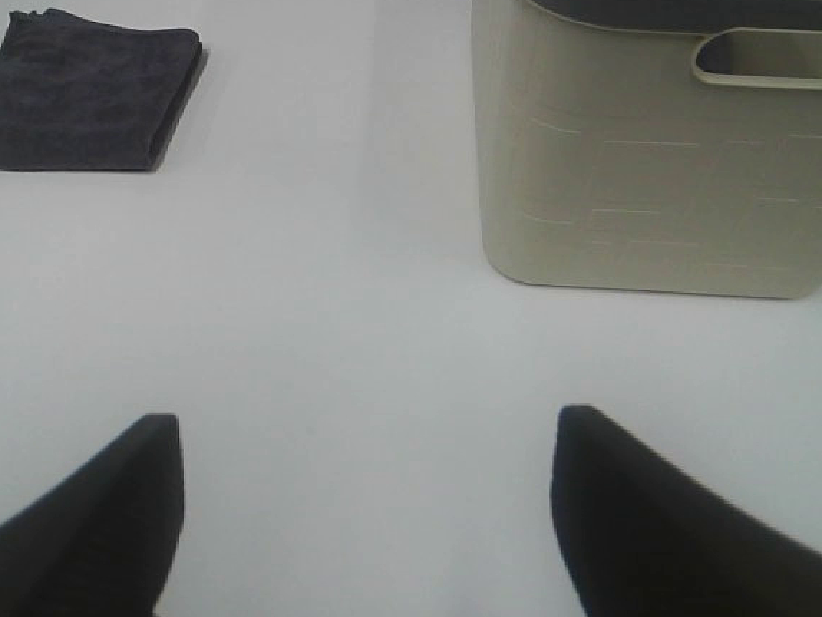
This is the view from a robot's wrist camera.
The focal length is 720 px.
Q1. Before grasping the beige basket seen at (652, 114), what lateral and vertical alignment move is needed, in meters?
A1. 0.145 to the right and 0.020 up

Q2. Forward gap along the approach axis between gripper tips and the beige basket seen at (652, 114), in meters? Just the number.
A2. 0.250

